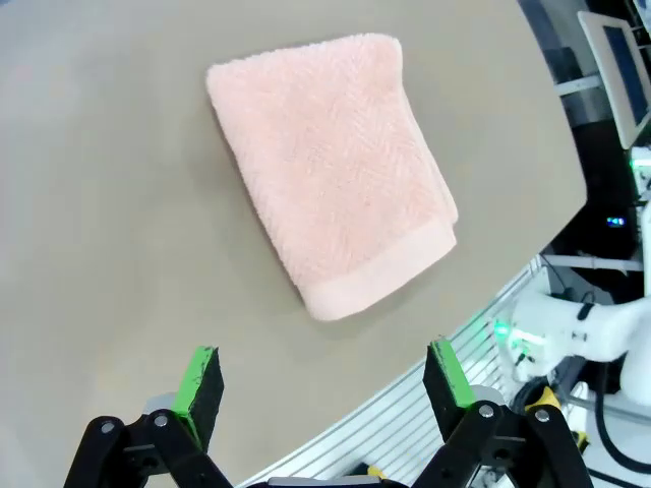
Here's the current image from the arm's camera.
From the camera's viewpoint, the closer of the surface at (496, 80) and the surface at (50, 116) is the surface at (50, 116).
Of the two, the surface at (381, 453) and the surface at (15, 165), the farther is the surface at (381, 453).
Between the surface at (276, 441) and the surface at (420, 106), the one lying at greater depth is the surface at (420, 106).
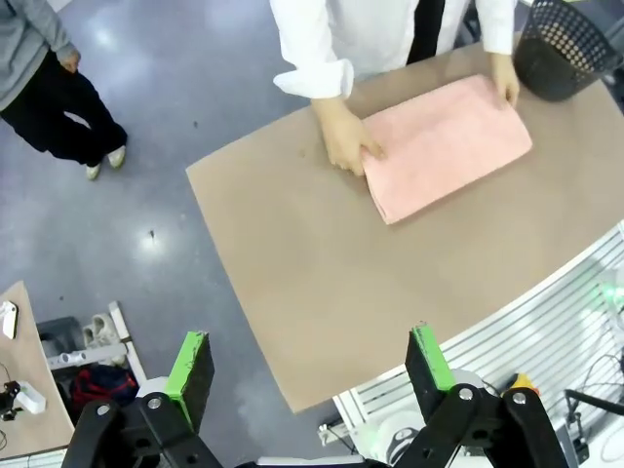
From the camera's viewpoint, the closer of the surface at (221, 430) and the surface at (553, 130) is the surface at (553, 130).
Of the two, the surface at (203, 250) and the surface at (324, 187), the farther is the surface at (203, 250).
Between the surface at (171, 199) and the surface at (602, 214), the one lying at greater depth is the surface at (171, 199).
